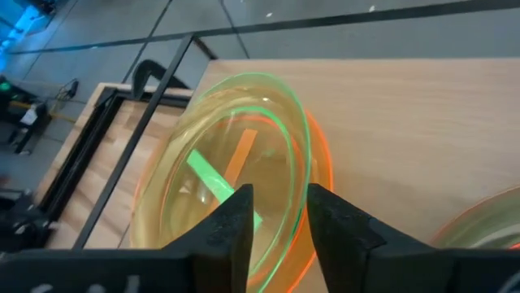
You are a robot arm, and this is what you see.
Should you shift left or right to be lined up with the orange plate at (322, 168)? right
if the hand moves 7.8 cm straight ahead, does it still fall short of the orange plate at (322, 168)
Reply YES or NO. NO
